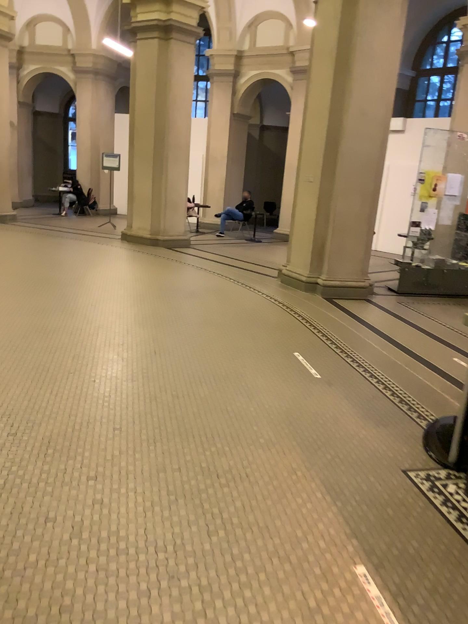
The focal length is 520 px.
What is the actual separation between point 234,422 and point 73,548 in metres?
1.40

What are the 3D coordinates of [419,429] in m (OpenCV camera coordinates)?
(1.26, 0.84, 3.53)

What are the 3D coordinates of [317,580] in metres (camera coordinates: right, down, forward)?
(0.34, 1.10, 2.08)

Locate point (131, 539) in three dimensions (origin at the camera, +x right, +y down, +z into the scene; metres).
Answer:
(-0.43, 1.00, 2.22)

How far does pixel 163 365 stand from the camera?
13.7 ft

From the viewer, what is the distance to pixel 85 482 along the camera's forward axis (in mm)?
2582

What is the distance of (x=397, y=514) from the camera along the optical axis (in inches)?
100

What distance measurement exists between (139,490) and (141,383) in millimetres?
1313

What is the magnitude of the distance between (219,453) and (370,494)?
846 mm

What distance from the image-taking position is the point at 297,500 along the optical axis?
259 centimetres

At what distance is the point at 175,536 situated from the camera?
2264 millimetres

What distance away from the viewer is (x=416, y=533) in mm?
2416

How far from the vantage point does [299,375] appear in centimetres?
423

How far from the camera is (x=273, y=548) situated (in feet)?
7.36

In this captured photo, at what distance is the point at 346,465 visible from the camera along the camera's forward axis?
294cm

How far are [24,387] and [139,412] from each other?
0.87 meters

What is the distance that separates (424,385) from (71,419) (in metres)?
2.78
